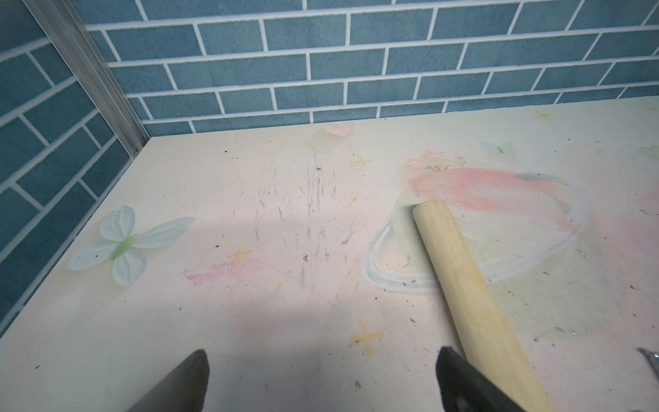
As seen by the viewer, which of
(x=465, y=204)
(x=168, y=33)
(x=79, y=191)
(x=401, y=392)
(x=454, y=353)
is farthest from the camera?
(x=79, y=191)

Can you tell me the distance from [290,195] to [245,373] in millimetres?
171

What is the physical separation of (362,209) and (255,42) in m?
0.260

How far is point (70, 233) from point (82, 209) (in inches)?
1.46

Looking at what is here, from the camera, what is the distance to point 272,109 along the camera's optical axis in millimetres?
376

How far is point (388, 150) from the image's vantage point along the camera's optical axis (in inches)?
12.85

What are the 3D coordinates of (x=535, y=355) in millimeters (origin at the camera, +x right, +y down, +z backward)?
(150, 88, -160)

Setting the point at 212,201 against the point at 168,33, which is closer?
the point at 212,201

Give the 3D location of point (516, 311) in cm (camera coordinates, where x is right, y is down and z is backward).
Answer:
(15.2, 6.6, -18.0)

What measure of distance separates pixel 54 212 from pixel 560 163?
64.0cm

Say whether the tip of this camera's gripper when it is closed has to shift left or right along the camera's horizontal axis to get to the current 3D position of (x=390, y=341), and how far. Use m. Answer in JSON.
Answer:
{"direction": "right", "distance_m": 0.050}

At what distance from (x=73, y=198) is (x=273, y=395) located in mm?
364

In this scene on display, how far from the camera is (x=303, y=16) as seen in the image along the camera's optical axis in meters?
0.301

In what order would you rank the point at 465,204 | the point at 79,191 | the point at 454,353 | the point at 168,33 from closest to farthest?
the point at 454,353 < the point at 465,204 < the point at 168,33 < the point at 79,191

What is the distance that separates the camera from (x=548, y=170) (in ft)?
0.947

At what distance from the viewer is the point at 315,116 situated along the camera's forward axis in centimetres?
39.2

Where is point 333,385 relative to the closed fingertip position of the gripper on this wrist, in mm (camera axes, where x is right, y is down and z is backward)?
(7, 51, -57)

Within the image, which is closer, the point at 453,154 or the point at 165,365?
the point at 165,365

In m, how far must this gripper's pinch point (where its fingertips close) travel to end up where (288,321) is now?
0.091

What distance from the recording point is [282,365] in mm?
160

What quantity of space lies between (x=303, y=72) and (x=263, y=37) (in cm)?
6.6

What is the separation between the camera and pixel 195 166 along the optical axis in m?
0.321

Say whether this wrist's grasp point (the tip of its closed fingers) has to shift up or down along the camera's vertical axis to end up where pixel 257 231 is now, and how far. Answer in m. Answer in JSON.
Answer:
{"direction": "up", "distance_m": 0.040}

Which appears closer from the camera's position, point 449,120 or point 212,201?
point 212,201

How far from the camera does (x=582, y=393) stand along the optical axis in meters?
0.146

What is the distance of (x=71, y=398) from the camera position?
5.97 inches

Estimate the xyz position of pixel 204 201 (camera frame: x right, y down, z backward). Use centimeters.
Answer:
(-13.9, -2.1, -27.3)
